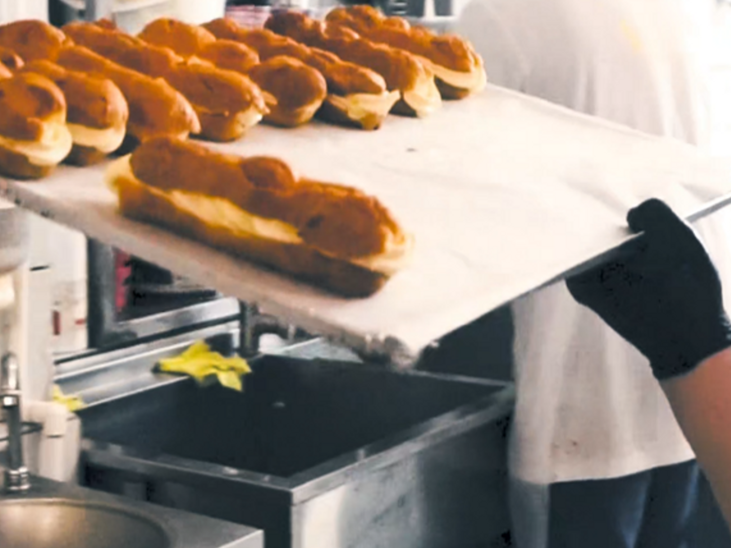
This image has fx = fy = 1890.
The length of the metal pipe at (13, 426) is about 0.17 m.
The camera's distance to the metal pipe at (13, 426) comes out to 2.31 m.
